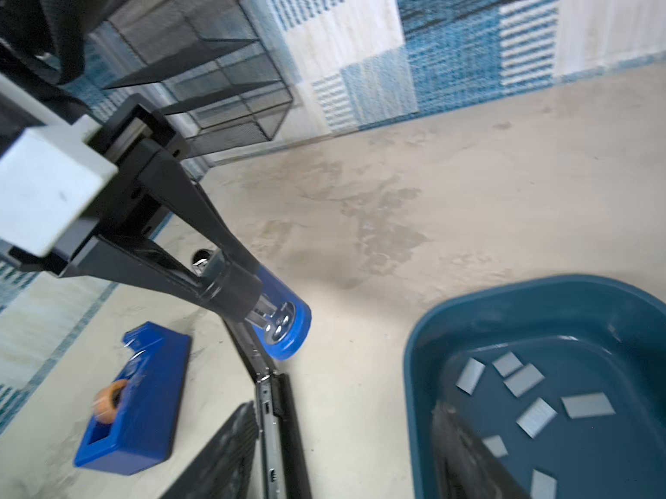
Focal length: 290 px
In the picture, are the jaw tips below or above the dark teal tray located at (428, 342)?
below
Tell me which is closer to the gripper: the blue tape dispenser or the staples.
the staples
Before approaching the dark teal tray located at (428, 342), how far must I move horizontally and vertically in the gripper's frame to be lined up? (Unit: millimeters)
right by 70 mm, down by 78 mm
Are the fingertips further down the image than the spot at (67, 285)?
yes
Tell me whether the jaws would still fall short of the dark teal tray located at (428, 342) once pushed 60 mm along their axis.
yes
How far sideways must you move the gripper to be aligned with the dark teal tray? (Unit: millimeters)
right by 70 mm
